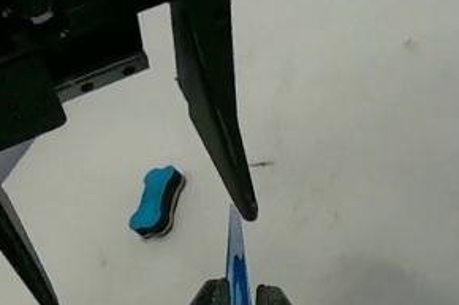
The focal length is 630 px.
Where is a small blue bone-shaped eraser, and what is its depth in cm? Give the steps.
Pixel: (151, 222)
Endpoints: (146, 238), (170, 166)
Size in the image = √((170 − 146)² + (238 − 166)²) = 76 px
True size ≈ 7.6 cm
Depth = focal length × true size / size in the image = 630 × 7.6 / 76 = 63.0 cm
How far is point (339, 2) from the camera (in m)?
0.65
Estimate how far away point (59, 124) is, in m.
0.27
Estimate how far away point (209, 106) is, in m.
0.23
